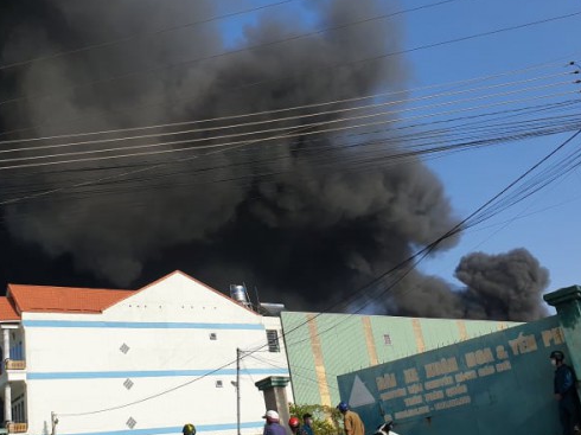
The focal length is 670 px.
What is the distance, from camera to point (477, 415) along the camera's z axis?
1182cm

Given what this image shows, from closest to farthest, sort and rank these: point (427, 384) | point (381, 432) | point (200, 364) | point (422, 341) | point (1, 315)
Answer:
point (381, 432), point (427, 384), point (1, 315), point (200, 364), point (422, 341)

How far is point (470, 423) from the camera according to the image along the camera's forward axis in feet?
39.1

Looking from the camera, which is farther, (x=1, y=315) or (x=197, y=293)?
(x=197, y=293)

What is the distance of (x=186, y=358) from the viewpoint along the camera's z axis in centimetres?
3319

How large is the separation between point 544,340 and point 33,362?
22931 millimetres

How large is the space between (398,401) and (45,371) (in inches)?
761

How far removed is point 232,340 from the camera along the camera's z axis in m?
35.3

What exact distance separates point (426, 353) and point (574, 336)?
3.23m

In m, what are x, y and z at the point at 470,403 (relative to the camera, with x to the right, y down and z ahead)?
(3.15, 3.30, 11.99)

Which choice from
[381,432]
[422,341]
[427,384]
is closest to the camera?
[381,432]

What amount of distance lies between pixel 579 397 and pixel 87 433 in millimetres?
23167

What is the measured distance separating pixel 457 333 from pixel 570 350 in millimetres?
33118

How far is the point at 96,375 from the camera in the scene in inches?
1159

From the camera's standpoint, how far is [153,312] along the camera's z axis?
33.0m

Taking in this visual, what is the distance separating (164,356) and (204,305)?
3809 mm

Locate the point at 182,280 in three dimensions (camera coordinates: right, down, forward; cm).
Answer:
(-567, 330, 3463)

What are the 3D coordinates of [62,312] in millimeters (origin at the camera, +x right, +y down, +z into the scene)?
(-10338, 4308, 29621)

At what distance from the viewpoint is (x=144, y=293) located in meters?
33.0

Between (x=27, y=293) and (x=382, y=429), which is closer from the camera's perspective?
(x=382, y=429)

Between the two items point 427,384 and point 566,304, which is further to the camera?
point 427,384

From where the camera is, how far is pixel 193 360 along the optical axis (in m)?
33.4

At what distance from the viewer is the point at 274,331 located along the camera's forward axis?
36.8 meters
